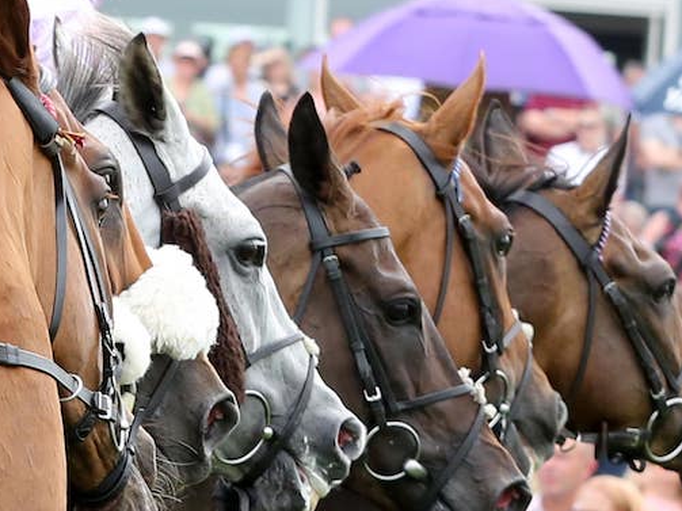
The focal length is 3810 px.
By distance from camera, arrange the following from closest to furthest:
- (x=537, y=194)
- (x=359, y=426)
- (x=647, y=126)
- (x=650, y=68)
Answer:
(x=359, y=426)
(x=537, y=194)
(x=647, y=126)
(x=650, y=68)

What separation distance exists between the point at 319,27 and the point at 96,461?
25596 mm

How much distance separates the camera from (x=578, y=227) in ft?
43.2

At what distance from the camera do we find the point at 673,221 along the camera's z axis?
25.0m

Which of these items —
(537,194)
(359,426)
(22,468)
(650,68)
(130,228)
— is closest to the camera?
(22,468)

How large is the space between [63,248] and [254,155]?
444 centimetres

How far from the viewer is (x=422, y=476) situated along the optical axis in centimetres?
1055

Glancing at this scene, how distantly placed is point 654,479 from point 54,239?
10115 mm

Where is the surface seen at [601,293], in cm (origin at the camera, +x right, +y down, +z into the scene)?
(90, 13, 1316)

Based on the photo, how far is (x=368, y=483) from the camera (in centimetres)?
1072

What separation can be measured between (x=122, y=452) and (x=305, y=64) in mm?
18680

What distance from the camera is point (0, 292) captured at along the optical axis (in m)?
6.36

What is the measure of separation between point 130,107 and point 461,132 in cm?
227

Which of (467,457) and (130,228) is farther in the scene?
(467,457)

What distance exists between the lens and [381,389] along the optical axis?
34.7 ft

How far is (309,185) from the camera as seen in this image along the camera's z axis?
1052cm

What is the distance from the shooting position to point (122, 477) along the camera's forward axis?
23.7ft

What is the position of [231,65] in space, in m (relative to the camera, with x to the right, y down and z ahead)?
(-0.83, -1.44, 28.95)

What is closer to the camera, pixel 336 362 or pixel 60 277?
pixel 60 277

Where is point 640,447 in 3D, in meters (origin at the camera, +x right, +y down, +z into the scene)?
(1.04, 0.67, 13.22)

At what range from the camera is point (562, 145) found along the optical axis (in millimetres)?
24834

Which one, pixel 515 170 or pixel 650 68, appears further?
pixel 650 68

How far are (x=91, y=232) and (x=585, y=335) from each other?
6.17 meters
